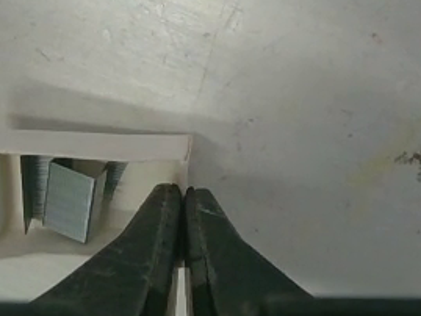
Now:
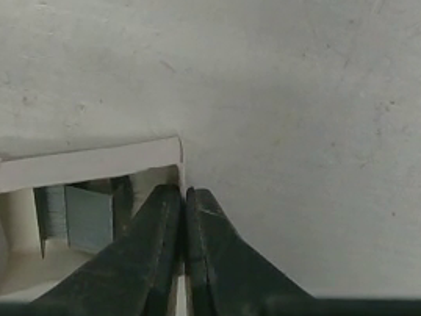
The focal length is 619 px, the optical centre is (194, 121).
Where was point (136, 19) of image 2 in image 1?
[15, 8]
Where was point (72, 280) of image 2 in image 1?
on the gripper
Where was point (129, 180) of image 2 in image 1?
moved
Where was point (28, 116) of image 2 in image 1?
out of view
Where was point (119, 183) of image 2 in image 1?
moved
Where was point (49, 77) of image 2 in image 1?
out of view
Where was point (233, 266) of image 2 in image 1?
on the gripper
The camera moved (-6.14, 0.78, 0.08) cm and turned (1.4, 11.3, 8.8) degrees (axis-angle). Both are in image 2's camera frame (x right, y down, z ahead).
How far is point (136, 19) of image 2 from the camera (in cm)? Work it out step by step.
Same point in image 1: (15, 8)
Lens distortion: small
With the camera's turn undone = (15, 8) rotated by (-1.4, -11.3, -8.8) degrees = (-142, 56)
Shift in x = -142 - 136 = -278 px
Pixels from centre = -142 - 194 = -336 px
Depth = (focal length × move right - pixels from centre × move ahead) / shift = (619 × (-6.14) - (-336) × 0.08) / (-278) = (-3800.66 - (-26.88)) / (-278) = -3773.78 / (-278) = 13.6 cm
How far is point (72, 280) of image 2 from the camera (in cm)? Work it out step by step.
Same point in image 1: it moves with the camera, so can't triangulate
Estimated depth ≈ 8.7 cm
